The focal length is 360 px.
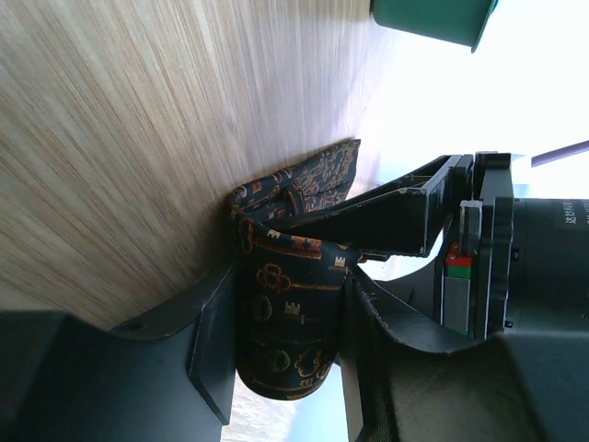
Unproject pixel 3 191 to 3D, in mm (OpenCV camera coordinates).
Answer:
(-50, -5, 60)

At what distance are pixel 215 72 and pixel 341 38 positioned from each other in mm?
150

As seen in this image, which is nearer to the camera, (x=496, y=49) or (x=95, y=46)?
(x=95, y=46)

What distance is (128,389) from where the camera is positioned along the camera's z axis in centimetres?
4.8

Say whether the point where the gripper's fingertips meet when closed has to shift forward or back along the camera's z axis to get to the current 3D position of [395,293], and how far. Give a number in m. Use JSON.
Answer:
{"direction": "forward", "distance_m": 0.025}

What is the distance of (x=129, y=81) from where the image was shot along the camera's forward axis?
0.079 meters

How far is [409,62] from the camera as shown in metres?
0.615

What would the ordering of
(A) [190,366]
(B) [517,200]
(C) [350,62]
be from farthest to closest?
(C) [350,62] > (B) [517,200] > (A) [190,366]

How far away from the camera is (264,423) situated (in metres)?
0.367

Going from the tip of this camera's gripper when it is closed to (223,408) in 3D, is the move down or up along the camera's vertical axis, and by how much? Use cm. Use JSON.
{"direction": "down", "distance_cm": 3.2}

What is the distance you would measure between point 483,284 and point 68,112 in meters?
0.119

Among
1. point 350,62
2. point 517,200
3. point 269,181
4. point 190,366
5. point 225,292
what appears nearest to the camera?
point 190,366

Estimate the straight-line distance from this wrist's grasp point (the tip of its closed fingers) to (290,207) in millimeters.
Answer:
44

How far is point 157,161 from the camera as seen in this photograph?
9.6cm

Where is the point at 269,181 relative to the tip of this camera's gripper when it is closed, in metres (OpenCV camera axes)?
(-0.010, -0.036, 0.017)

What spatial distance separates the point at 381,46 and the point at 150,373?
1.314 ft

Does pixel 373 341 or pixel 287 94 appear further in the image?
pixel 287 94

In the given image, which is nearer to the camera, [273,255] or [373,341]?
[373,341]

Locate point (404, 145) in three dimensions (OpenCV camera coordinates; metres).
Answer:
(0.234, -0.163, 0.777)

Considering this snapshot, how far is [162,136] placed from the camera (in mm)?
95

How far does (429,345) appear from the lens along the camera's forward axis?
6.3 centimetres

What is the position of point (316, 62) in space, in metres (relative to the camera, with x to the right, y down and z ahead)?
(0.011, -0.086, 0.195)

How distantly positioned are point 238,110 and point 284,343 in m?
0.081

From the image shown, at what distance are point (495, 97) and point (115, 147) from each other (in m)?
0.682

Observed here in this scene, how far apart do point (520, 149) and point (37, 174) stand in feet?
2.558

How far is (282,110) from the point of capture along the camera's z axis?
0.169 metres

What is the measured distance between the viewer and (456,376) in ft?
0.140
